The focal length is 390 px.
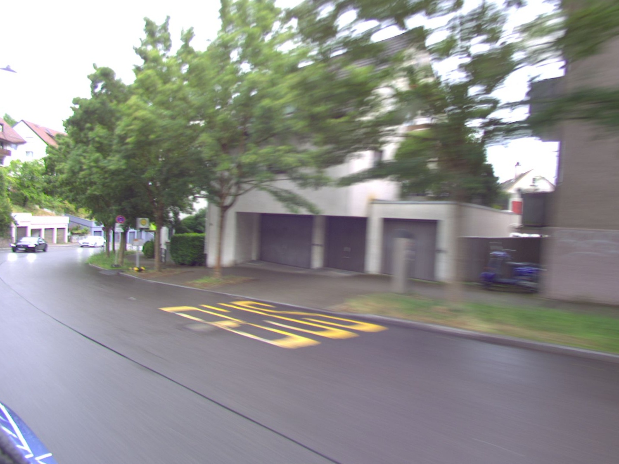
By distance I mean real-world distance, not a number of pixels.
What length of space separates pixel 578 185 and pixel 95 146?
16214mm

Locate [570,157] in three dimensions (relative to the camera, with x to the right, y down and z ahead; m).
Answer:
(6.29, -1.73, 9.15)

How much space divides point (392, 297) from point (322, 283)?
415cm

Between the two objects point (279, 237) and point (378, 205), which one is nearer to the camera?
point (378, 205)

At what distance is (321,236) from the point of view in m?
16.9

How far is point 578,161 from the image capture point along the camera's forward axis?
9.06 meters

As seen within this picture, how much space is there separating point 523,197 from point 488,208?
16.6 feet

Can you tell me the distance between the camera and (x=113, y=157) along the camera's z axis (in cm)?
1746

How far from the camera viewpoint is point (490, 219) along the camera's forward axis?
50.3ft

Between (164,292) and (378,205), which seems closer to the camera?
(164,292)

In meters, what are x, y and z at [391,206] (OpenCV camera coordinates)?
(3.07, -0.94, 14.34)

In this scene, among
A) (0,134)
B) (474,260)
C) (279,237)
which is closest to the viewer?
(474,260)

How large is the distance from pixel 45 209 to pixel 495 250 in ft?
248

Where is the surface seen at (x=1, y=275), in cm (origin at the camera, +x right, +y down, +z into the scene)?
(-1350, 184, 1734)

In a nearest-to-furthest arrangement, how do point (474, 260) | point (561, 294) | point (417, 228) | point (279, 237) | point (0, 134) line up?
point (561, 294)
point (474, 260)
point (417, 228)
point (279, 237)
point (0, 134)

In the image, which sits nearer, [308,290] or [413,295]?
[413,295]

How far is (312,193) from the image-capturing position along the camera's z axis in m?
15.5

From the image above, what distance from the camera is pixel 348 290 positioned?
39.6 ft

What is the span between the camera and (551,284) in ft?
30.7

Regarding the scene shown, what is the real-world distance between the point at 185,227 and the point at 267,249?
8434 millimetres

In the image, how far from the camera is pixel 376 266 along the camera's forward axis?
582 inches

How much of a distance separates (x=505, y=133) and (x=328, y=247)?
1056cm

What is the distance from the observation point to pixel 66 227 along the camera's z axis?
64.5 metres
